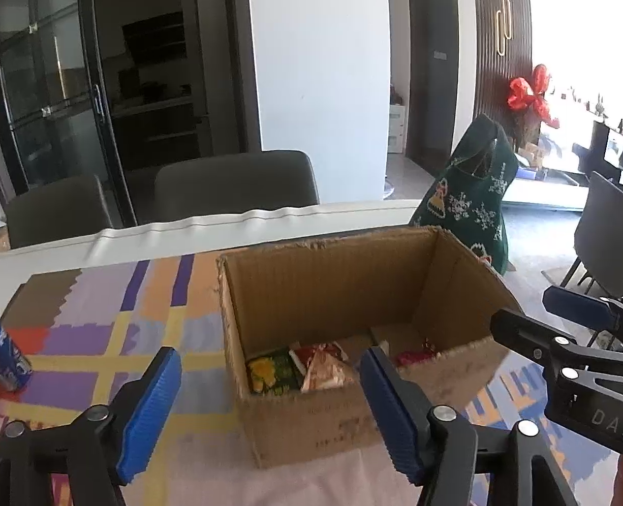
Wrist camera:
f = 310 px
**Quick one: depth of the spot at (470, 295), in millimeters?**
280

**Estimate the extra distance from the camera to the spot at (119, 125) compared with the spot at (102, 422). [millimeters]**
2600

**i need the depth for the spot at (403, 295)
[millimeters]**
353

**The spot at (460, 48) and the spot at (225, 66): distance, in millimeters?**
2009

